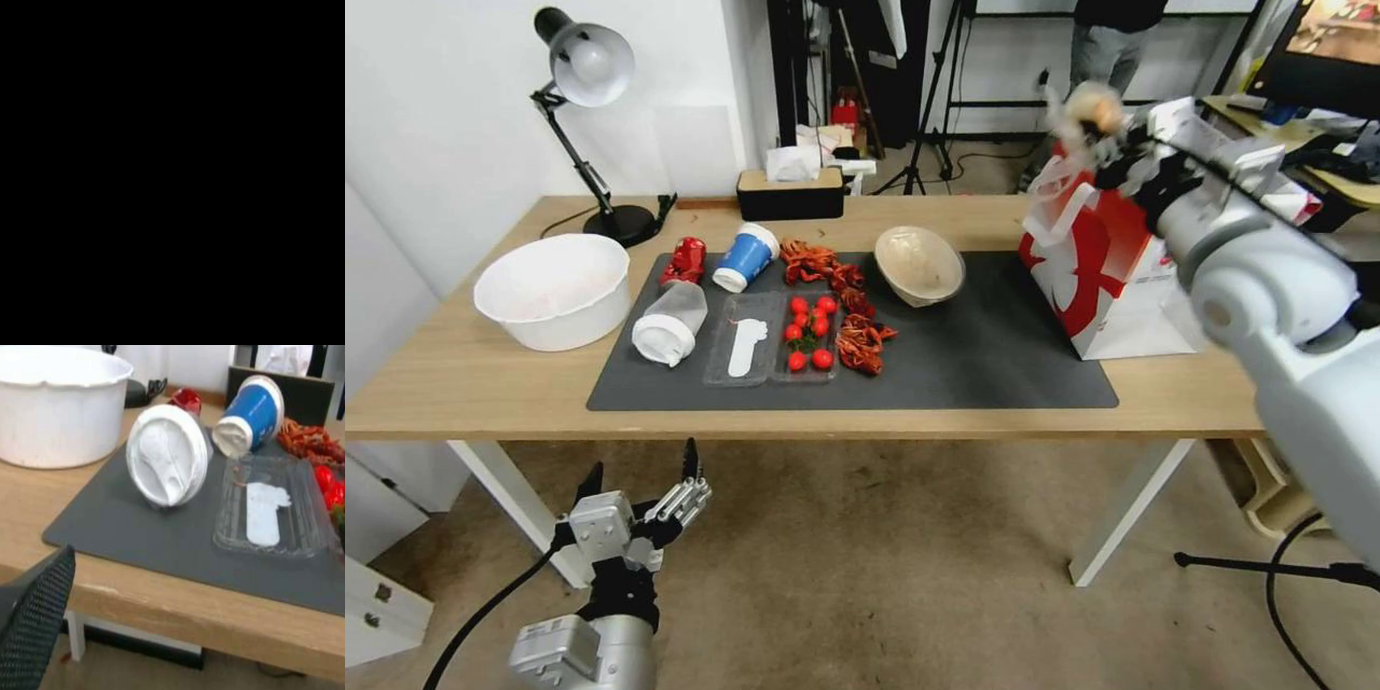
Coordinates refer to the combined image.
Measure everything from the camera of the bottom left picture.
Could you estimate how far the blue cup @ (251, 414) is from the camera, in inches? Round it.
20 in
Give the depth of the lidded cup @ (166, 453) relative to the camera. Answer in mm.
344 mm
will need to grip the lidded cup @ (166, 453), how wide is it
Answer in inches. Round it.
4 in
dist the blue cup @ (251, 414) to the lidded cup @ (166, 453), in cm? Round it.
21 cm
